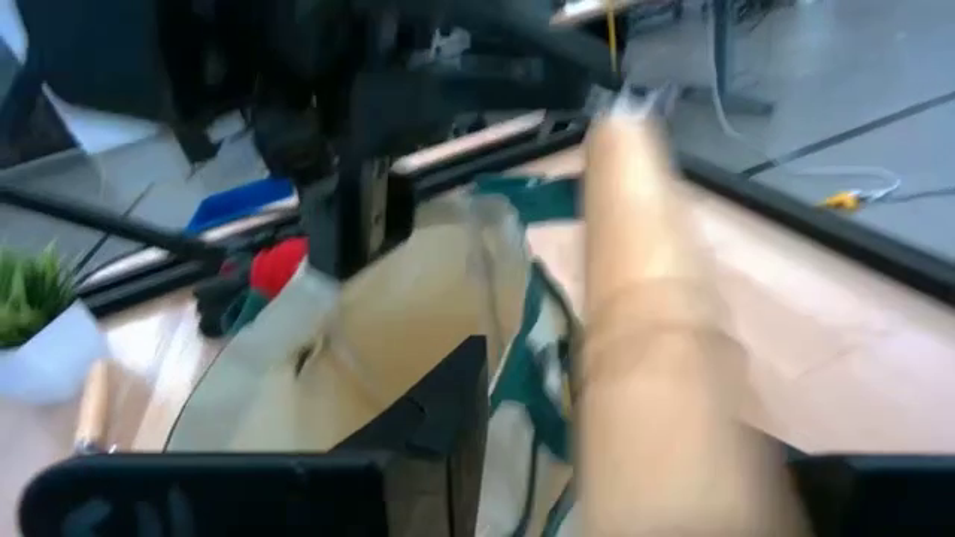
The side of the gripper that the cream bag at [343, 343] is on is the left.
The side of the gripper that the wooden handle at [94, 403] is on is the left.
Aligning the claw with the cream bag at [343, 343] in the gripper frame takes 6.5 cm to the left and 3.9 cm down.
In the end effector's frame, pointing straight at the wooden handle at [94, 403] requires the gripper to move down.
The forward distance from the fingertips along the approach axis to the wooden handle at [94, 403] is 22.9 cm.
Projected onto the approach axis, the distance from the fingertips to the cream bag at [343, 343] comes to 7.4 cm.
